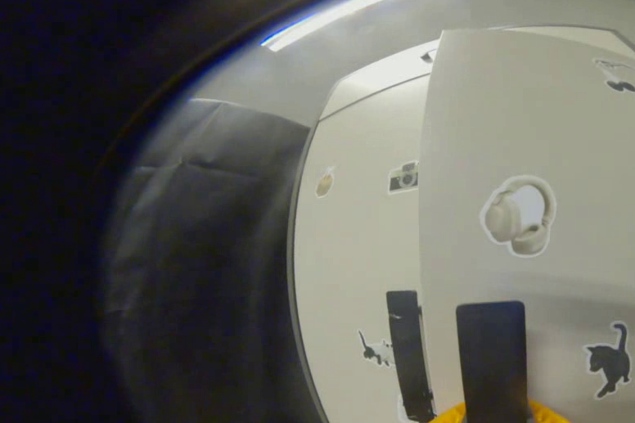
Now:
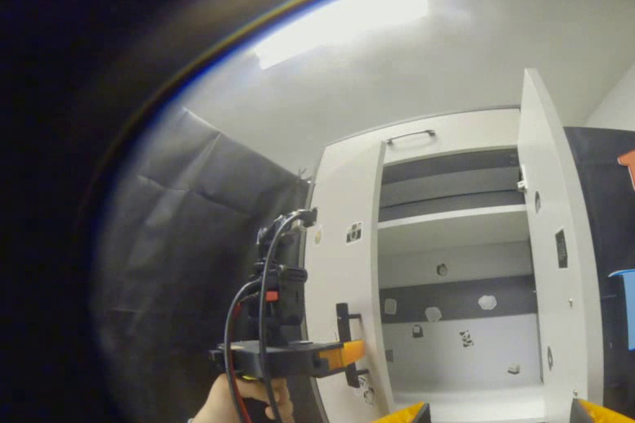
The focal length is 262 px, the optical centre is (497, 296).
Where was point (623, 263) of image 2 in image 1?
out of view
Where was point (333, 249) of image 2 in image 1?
[371, 194]
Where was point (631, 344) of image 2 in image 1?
out of view
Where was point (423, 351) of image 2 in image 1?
hidden
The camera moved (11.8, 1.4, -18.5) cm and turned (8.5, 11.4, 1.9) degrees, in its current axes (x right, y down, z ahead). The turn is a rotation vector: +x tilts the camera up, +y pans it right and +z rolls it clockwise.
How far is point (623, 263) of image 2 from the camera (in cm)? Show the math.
Same point in image 1: out of view, so can't triangulate
Estimated depth ≈ 72.3 cm
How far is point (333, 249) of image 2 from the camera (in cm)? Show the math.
Same point in image 1: (371, 194)
Lens distortion: too large to triangulate
Estimated depth ≈ 39.7 cm
